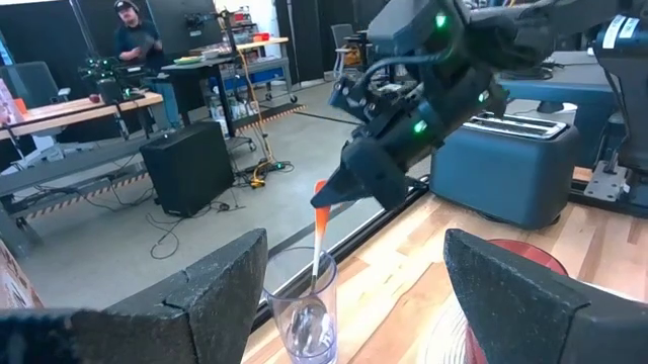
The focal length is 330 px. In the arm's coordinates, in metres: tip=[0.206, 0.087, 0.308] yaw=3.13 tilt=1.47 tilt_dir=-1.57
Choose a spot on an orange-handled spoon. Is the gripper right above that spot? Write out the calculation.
Orange-handled spoon: at (318, 238)
Where the gripper would land: below the picture
Offset right in the picture: about -0.033 m
Offset up in the picture: about 0.219 m
Picture right, in the arm's axes = (cos(yaw), sin(yaw)) = (cos(3.13), sin(3.13)) = (-1.000, 0.012)
Picture up, in the arm's axes = (-sin(yaw), cos(yaw)) = (-0.012, -1.000)
Move = offset right * picture right + offset up * picture up = -0.033 * (-1.000, 0.012) + 0.219 * (-0.012, -1.000) = (0.030, -0.219) m
New position = tip + move = (0.206, 0.087) + (0.030, -0.219) = (0.236, -0.132) m
Distance to move = sqrt(0.030^2 + (-0.219)^2) = 0.221 m
Lined up (within 0.02 m)? 0.221 >= 0.02, so no
